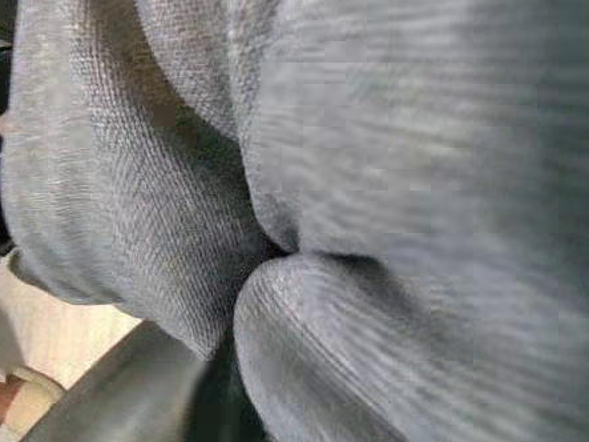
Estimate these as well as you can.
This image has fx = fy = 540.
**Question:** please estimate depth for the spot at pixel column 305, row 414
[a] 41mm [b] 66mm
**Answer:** b

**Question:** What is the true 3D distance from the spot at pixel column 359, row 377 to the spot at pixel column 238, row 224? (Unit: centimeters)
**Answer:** 3.0cm

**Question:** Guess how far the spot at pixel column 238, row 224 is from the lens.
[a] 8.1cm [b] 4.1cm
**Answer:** a

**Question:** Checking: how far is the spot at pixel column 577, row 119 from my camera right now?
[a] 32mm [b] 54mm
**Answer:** b

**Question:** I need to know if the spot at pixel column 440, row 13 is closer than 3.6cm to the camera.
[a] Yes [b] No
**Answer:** b

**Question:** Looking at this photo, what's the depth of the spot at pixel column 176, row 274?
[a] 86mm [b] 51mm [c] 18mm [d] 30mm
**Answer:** a

